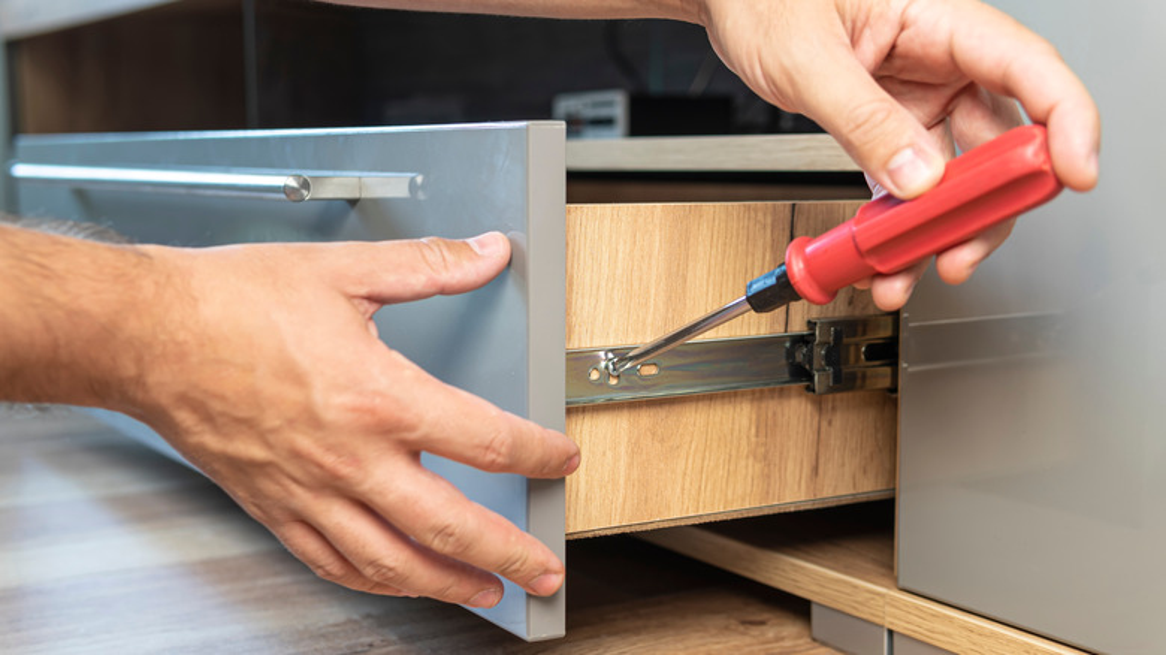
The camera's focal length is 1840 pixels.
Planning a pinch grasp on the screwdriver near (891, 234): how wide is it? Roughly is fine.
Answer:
1in
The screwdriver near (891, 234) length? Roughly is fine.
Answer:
7in
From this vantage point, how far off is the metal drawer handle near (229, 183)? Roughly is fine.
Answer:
35in
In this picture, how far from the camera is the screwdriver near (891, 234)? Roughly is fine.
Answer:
27in
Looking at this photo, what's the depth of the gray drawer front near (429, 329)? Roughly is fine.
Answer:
31in
